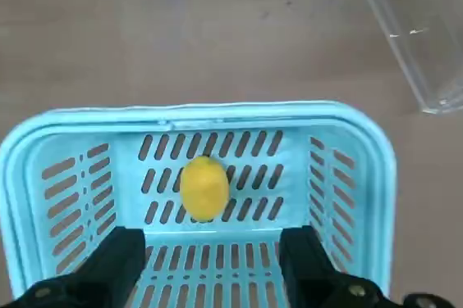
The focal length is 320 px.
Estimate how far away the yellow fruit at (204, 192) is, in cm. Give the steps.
Real span ≈ 8.0 cm
Opposite edges: (204, 156), (204, 220)
Span in the image = 220 − 156 = 64 px
Distance from the camera = focal length × real span ÷ span in the image = 320 × 8.0 ÷ 64 = 40.0 cm
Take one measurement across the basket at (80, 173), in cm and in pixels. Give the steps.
Real span ≈ 32.0 cm
Opposite edges: (0, 221), (393, 211)
Span in the image = √((393 − 0)² + (221 − 211)²) = 393 px
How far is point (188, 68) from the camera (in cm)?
41.3
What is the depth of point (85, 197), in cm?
35.2
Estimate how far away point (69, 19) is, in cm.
40.2
